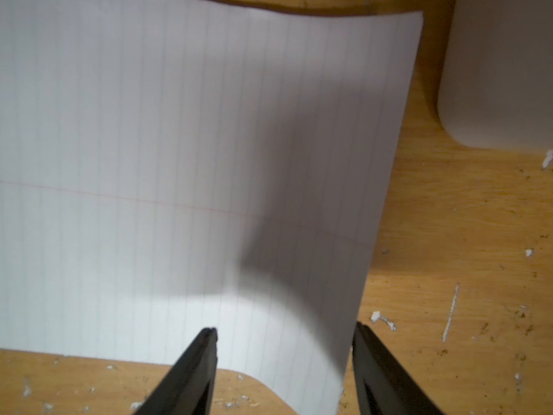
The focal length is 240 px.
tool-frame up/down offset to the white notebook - 6.6 cm up
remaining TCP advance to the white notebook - 3.8 cm
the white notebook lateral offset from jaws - 4.7 cm left
